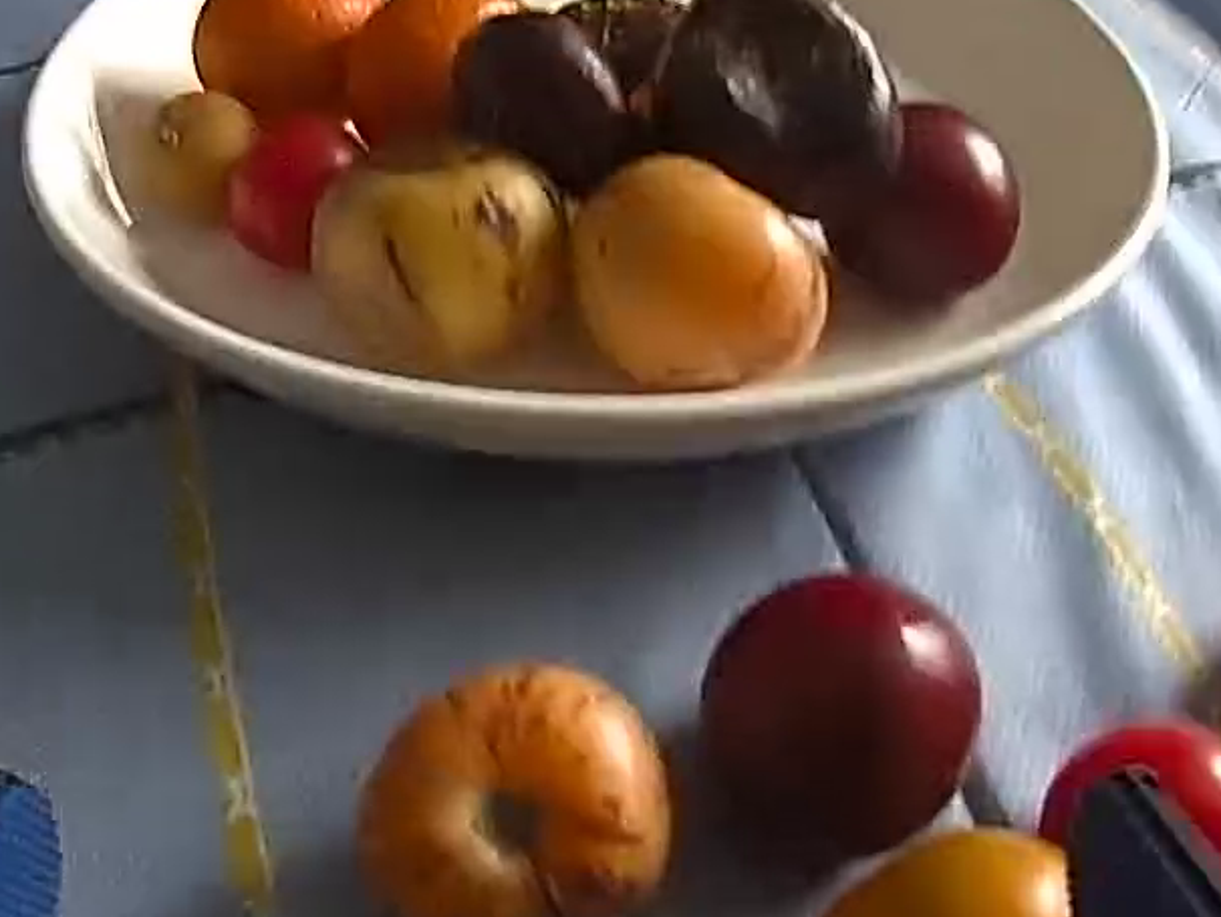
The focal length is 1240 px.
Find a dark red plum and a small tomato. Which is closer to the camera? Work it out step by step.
Dark red plum: pixel (841, 708), depth ≈ 15.2 cm
Small tomato: pixel (291, 184), depth ≈ 22.8 cm
Compare the depths: 15.2 < 22.8
Answer: dark red plum
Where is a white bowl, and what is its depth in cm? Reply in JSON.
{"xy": [1062, 79], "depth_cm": 27.6}
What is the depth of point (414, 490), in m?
0.217
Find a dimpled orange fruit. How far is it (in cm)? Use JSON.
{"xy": [514, 813], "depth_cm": 14.6}
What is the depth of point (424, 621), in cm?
19.8
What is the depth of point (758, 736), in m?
0.156
